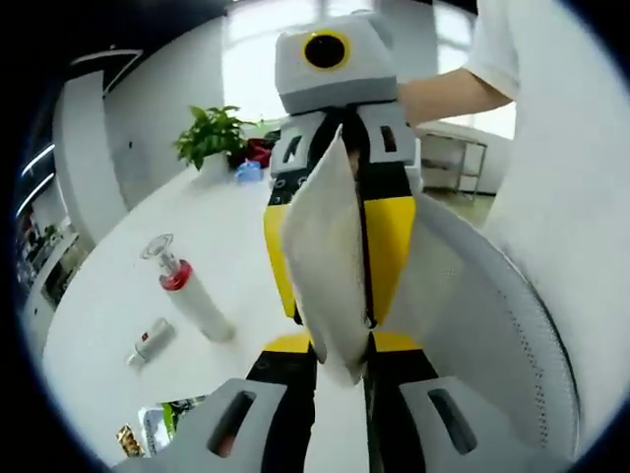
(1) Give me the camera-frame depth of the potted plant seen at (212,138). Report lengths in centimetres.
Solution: Roughly 66.4 centimetres.
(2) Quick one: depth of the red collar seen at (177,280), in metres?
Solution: Somewhere near 0.169 metres.
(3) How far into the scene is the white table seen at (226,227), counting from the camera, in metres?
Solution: Looks like 0.486 metres.
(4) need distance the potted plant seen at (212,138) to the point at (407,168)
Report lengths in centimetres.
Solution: Approximately 88.0 centimetres.
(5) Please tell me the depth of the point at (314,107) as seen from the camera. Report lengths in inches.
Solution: Depth: 4.7 inches.
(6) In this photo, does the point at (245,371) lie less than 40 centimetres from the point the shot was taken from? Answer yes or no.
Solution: yes
